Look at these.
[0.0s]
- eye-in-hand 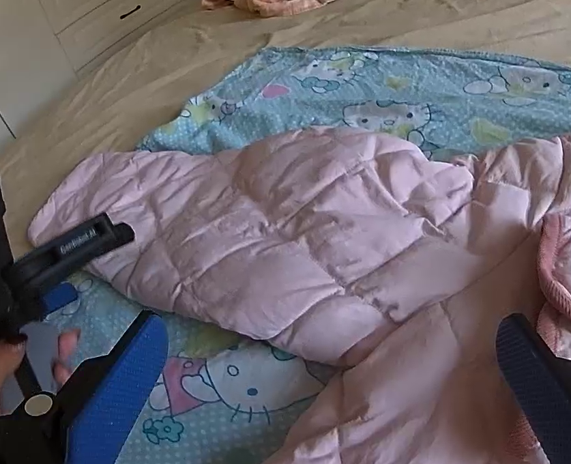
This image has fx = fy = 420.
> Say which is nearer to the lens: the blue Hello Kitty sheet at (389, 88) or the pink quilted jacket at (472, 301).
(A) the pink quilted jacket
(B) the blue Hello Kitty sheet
(A)
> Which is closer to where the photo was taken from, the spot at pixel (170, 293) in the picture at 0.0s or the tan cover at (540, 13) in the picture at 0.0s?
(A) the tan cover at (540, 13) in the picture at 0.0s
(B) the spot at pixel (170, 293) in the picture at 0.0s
(B)
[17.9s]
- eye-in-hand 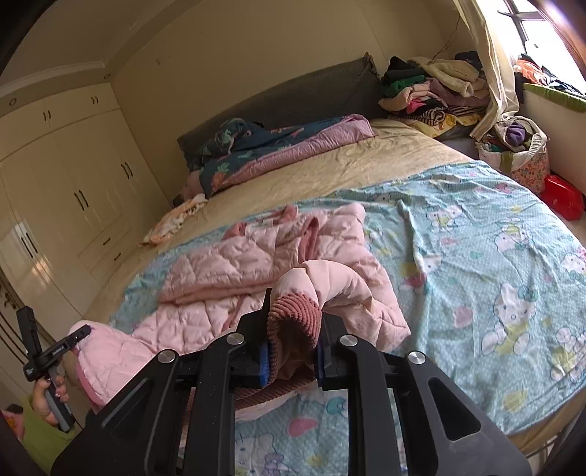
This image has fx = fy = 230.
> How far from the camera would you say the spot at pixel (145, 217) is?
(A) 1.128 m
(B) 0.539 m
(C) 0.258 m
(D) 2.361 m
(D)
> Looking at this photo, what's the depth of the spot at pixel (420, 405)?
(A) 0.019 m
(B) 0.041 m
(B)
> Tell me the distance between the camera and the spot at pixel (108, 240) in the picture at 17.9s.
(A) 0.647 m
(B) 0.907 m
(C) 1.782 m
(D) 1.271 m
(C)
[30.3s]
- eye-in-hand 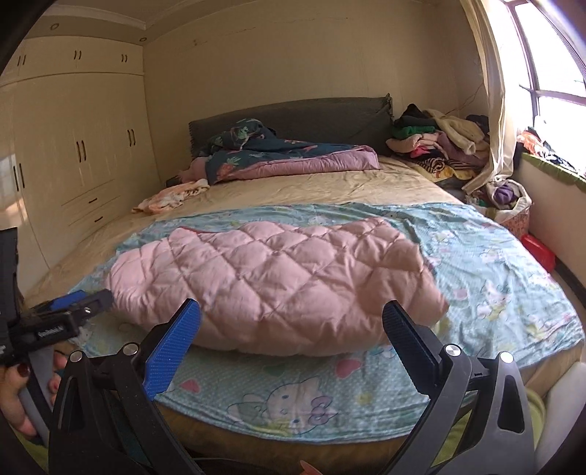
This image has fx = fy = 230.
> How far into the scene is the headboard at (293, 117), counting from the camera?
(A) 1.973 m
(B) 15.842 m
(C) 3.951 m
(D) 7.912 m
(A)
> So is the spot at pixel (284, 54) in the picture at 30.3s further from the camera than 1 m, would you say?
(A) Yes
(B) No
(A)
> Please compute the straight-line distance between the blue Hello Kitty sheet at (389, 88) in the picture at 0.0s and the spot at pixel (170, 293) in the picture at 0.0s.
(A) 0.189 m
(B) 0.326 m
(B)
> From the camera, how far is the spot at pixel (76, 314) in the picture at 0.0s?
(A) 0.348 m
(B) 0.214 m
(A)
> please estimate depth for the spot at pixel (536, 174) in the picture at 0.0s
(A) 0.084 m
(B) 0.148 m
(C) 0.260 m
(C)
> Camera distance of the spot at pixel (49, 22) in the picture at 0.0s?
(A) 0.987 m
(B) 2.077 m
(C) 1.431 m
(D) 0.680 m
(C)
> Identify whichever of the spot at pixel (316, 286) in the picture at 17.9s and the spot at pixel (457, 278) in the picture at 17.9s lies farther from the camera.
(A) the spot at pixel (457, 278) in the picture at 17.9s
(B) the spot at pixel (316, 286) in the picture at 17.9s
(A)
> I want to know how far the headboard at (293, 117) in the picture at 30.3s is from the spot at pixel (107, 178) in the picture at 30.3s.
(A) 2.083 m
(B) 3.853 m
(A)
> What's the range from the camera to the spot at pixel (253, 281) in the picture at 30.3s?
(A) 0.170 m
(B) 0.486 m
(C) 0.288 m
(C)
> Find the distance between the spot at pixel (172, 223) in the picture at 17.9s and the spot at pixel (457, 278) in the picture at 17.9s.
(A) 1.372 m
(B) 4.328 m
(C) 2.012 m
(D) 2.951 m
(A)
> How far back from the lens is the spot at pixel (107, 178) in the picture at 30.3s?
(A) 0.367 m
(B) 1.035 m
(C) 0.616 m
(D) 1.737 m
(D)
